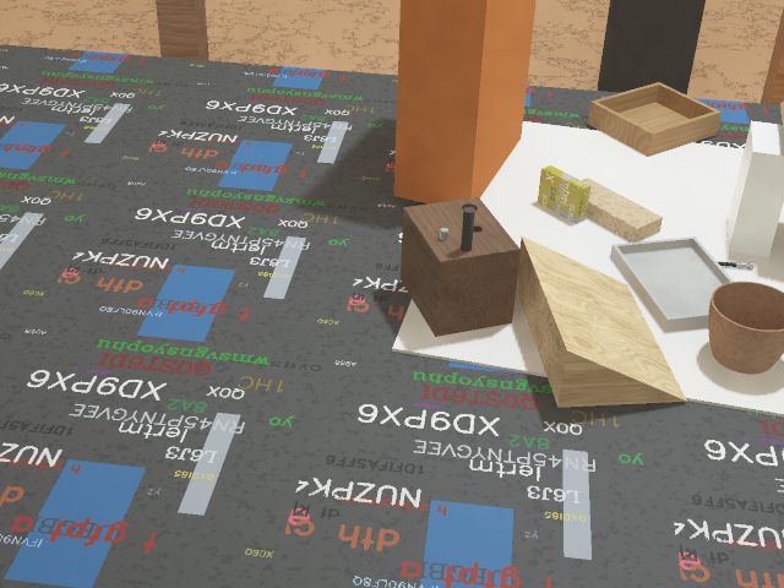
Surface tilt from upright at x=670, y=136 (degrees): 0
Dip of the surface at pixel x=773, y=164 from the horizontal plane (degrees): 90
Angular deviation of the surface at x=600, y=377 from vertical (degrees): 0
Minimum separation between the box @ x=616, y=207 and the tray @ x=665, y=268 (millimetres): 15
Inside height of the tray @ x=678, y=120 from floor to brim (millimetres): 21
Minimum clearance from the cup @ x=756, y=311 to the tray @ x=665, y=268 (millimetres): 12
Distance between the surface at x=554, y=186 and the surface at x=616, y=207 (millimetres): 60
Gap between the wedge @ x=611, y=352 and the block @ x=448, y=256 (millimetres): 13
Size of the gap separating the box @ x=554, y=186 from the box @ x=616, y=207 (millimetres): 5
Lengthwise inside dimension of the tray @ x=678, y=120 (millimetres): 94
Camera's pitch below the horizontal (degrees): 34
